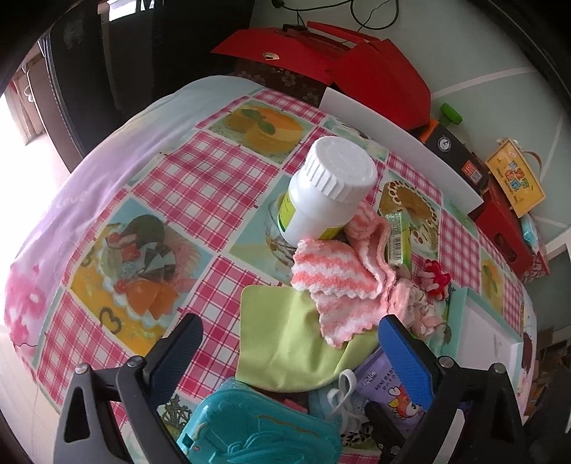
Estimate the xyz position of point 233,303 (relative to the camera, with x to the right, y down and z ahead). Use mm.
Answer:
(-47, 44, 178)

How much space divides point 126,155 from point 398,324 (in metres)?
0.317

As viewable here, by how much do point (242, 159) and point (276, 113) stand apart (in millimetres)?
120

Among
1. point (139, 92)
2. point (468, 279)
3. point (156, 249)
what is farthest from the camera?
point (139, 92)

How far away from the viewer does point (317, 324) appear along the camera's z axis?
16.6 cm

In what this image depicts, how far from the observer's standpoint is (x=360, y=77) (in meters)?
0.292

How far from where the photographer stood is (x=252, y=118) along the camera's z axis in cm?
27.0

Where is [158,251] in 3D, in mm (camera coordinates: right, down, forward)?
(-118, 0, 173)

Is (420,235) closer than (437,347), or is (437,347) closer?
(437,347)

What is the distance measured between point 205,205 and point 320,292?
0.137m

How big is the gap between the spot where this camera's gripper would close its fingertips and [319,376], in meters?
0.061

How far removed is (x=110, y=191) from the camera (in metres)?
0.175

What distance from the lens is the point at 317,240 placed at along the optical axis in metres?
0.184

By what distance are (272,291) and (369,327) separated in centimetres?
8.8

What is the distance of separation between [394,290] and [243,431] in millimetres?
155

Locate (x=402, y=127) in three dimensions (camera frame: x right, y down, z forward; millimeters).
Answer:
(213, -234, 325)

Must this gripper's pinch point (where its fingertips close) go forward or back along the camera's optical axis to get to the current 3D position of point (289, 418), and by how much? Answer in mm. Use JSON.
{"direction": "back", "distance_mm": 47}

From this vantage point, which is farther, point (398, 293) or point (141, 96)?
point (141, 96)

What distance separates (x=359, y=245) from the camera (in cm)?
20.0

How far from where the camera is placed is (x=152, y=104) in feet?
0.800

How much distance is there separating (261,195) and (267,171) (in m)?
0.035

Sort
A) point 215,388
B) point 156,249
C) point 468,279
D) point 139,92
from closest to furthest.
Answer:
1. point 215,388
2. point 156,249
3. point 468,279
4. point 139,92

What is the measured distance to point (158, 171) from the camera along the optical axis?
0.200 m

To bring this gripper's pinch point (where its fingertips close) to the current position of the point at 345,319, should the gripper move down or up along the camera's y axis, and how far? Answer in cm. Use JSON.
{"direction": "down", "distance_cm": 2.0}

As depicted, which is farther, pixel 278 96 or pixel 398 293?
pixel 278 96

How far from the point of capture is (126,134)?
209 mm

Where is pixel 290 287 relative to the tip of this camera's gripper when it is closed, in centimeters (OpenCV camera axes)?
(0.1, -0.2, 6.3)
